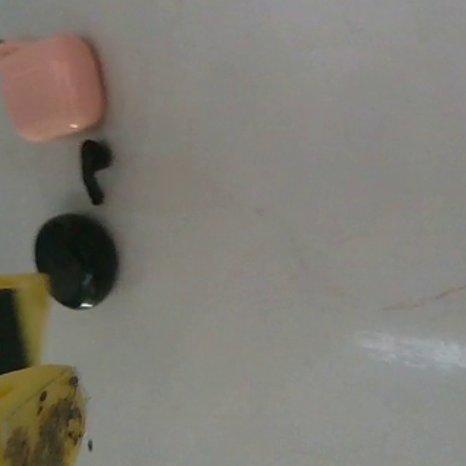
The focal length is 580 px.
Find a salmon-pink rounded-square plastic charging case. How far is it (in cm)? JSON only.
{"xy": [52, 85], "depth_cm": 25.5}
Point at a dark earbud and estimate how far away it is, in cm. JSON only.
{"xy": [94, 153], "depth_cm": 26.7}
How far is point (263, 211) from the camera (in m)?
0.23
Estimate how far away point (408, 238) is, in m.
0.20
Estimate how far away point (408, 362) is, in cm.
21.1
